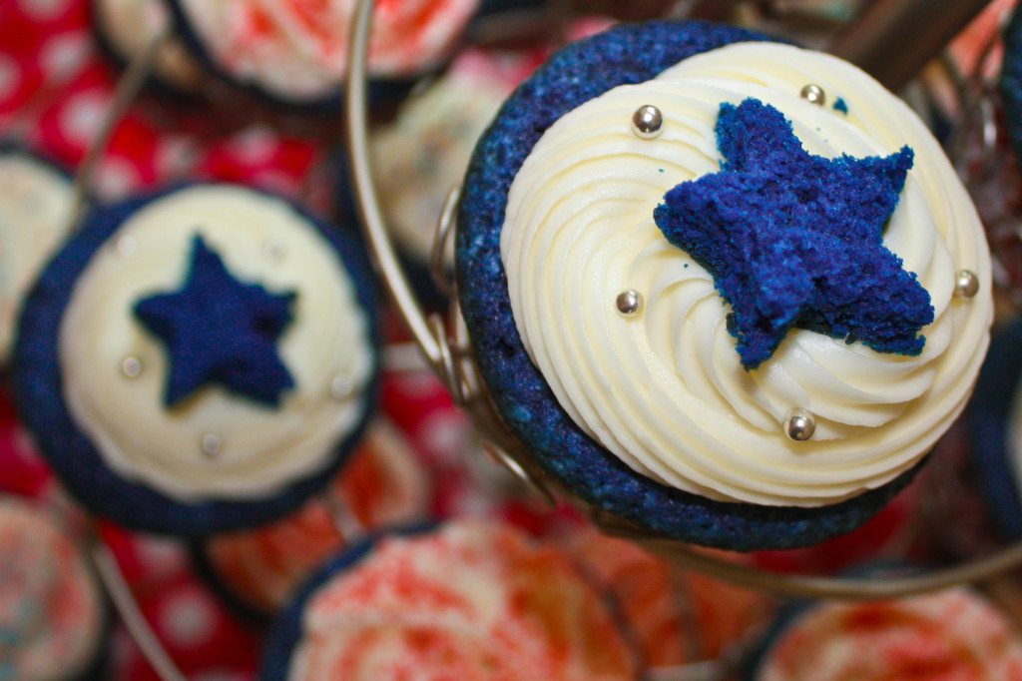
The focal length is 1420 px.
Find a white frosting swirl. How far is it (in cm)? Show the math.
Pixel: (681, 322)
Edge pixels: (525, 166), (950, 419)
Size in pixels = √((950 - 525)² + (419 - 166)²) = 495 px
Real size ≈ 6.5 cm
Distance = focal length × real size / size in pixels = 1420 × 6.5 / 495 = 18.6 cm
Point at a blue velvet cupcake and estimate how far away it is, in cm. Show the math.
Pixel: (723, 284)
Edge pixels: (510, 99), (923, 459)
Size in pixels = √((923 - 510)² + (459 - 99)²) = 548 px
Real size ≈ 7.2 cm
Distance = focal length × real size / size in pixels = 1420 × 7.2 / 548 = 18.7 cm
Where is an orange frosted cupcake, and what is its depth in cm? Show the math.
Pixel: (451, 612)
Edge pixels: (279, 622), (607, 612)
Size in pixels = √((607 - 279)² + (622 - 612)²) = 328 px
Real size ≈ 6.2 cm
Distance = focal length × real size / size in pixels = 1420 × 6.2 / 328 = 26.8 cm
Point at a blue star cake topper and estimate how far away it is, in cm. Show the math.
Pixel: (797, 240)
Edge pixels: (718, 143), (922, 347)
Size in pixels = √((922 - 718)² + (347 - 143)²) = 288 px
Real size ≈ 3.5 cm
Distance = focal length × real size / size in pixels = 1420 × 3.5 / 288 = 17.3 cm
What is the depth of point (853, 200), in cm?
17.5
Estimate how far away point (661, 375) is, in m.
0.184
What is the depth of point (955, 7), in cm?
20.9
